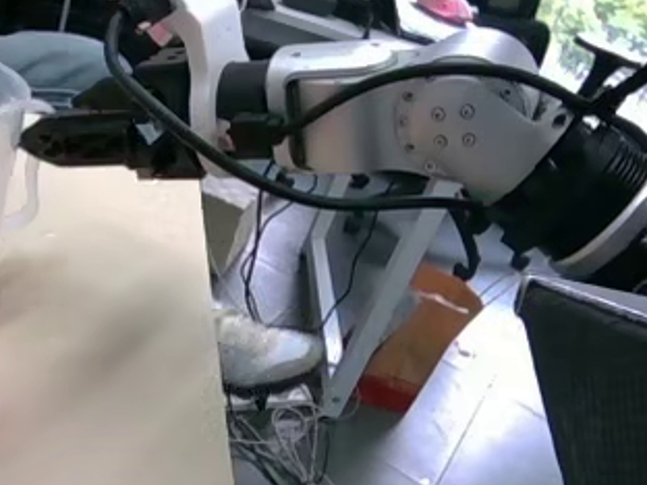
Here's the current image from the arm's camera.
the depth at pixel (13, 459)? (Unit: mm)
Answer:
326
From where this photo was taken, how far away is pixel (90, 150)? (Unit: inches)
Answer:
17
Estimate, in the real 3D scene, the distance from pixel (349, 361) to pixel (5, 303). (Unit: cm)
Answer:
103
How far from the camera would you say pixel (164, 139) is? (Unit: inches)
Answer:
16
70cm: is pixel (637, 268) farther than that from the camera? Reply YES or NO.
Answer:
NO
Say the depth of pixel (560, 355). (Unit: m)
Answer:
0.10
